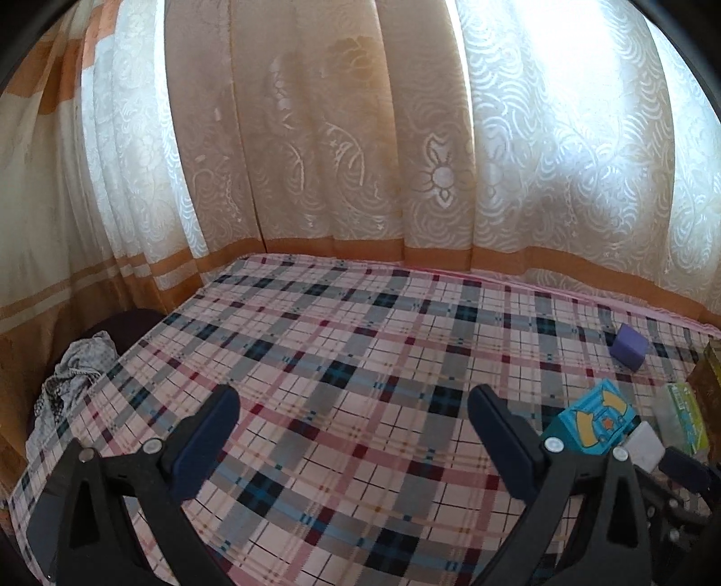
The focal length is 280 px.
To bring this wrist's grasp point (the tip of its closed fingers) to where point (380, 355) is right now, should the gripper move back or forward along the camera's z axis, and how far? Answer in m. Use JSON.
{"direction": "forward", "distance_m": 0.089}

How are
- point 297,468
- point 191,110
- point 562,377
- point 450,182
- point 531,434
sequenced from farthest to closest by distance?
1. point 191,110
2. point 450,182
3. point 562,377
4. point 297,468
5. point 531,434

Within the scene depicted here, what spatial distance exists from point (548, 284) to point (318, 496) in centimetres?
33.2

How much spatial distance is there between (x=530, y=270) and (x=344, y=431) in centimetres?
28.6

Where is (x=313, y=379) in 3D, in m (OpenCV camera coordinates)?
(-0.030, 0.054, 0.205)

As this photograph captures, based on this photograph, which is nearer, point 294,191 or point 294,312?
point 294,312

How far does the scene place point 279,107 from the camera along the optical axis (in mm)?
268

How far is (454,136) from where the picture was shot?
21.9 centimetres

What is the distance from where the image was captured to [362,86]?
8.89 inches

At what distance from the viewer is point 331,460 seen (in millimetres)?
148

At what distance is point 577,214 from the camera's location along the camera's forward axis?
228mm

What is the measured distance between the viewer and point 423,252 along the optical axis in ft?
1.05

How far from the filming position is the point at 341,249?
0.37 m

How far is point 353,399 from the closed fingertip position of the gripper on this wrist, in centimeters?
6.3

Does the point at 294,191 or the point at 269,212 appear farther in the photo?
the point at 269,212

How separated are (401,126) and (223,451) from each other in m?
0.32

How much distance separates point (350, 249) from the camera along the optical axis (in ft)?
1.19

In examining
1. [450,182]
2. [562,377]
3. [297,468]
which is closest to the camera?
[297,468]

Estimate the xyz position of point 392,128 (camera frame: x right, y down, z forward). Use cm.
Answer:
(4.2, -18.9, 24.3)

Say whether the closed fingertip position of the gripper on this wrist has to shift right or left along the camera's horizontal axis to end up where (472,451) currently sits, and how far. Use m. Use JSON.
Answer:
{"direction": "right", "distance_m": 0.073}

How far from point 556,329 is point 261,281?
0.35 m

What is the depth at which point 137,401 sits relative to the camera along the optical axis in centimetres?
19.1

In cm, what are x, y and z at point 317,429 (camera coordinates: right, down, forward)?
(-2.3, 8.0, 16.8)

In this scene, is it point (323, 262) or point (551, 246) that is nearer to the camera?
point (551, 246)

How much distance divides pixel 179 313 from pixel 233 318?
97 mm

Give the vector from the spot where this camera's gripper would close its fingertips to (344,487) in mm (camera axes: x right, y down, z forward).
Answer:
(-5, 67, 3)

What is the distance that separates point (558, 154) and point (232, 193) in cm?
44.6
